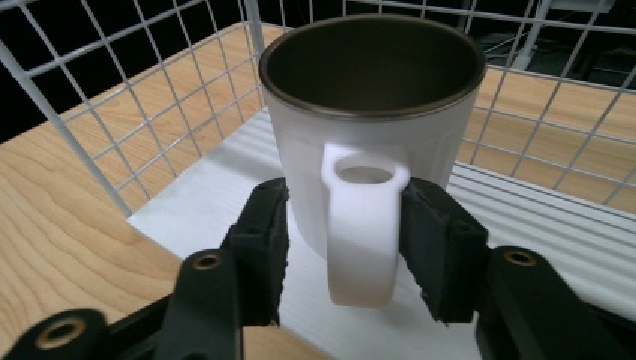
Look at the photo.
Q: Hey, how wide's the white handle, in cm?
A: About 1.8 centimetres.
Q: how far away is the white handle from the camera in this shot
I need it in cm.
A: About 8.3 centimetres.
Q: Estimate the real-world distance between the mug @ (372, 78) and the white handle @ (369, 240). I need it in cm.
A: About 12.2 centimetres.
